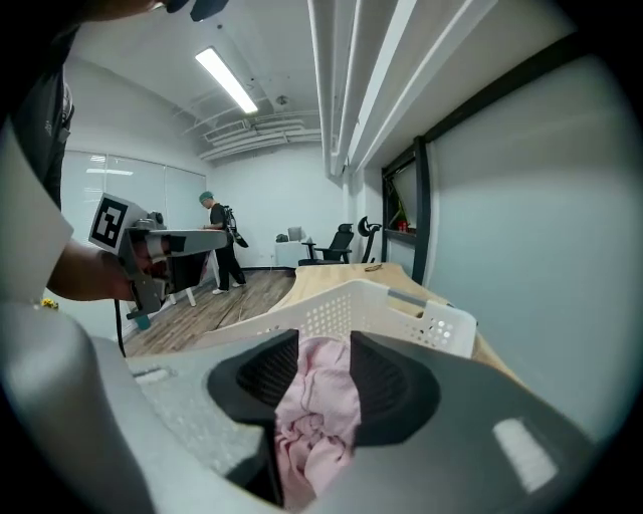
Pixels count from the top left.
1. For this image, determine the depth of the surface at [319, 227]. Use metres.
Close to 3.30 meters.
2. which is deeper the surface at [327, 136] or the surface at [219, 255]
It's the surface at [219, 255].
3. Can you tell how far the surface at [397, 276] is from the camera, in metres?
It's 0.91 meters away.
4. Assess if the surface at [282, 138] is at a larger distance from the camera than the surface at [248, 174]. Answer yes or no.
no
